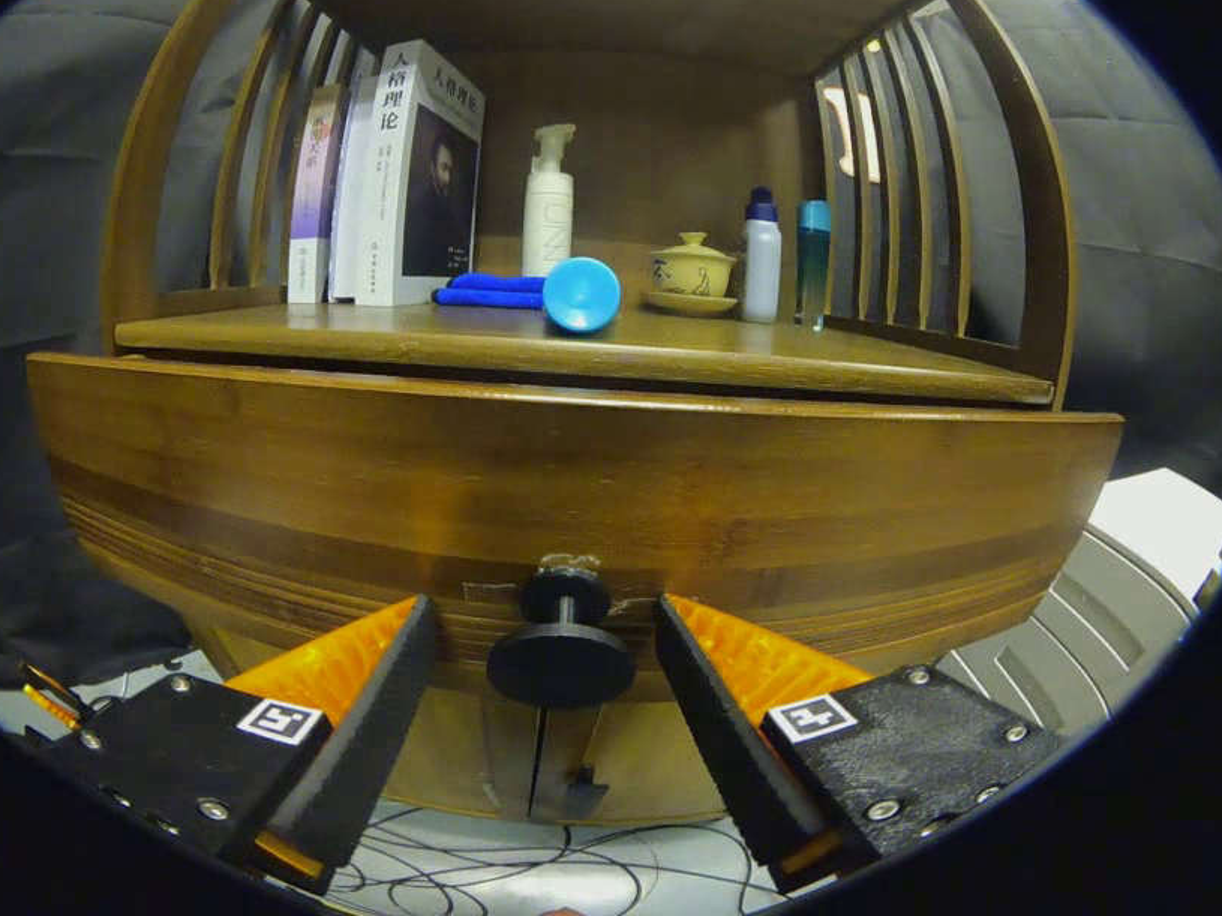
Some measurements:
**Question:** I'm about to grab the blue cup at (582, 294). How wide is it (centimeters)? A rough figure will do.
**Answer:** 3 centimeters

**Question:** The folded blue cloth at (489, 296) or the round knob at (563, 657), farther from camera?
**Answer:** the folded blue cloth

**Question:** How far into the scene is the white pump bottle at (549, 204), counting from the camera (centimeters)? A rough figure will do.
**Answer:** 40 centimeters

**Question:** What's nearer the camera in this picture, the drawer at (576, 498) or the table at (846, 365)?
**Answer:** the drawer

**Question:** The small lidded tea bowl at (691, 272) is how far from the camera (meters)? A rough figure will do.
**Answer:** 0.39 meters

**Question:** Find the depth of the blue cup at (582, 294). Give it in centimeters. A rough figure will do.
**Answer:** 19 centimeters

